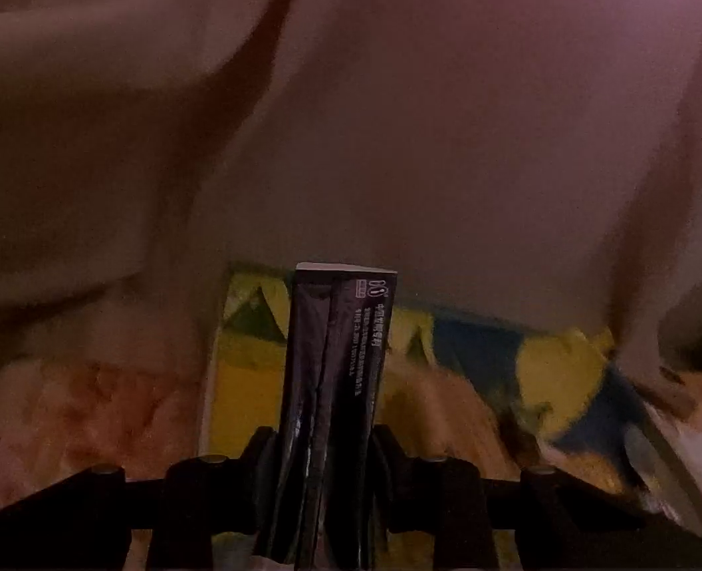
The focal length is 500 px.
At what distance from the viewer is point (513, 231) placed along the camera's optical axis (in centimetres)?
46.4

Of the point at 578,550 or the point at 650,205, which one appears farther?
the point at 650,205

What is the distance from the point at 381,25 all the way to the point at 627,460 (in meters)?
0.406

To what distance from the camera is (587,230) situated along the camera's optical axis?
0.510 meters

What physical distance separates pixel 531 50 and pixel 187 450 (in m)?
0.417

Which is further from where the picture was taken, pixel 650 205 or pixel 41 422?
pixel 650 205

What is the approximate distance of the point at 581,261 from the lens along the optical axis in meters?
0.532

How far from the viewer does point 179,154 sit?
0.294m

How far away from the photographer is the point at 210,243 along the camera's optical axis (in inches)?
14.49

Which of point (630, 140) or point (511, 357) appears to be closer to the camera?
point (511, 357)

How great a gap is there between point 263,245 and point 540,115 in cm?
27.6

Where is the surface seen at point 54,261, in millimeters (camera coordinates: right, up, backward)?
(-183, 18, -270)

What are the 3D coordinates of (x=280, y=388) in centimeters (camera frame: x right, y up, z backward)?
(-4.3, -6.3, -29.9)

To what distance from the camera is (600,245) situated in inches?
21.24

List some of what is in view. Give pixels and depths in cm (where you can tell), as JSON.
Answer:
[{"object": "floral bedspread", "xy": [72, 413], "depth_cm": 21.8}, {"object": "shallow tray", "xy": [212, 367], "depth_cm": 26.3}, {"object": "pink curtain", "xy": [451, 94], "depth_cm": 40.8}, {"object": "dark sachet", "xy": [335, 393]}]

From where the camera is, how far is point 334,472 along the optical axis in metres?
0.120

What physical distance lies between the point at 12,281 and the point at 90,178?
0.080 metres

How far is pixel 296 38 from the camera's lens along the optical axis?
278mm
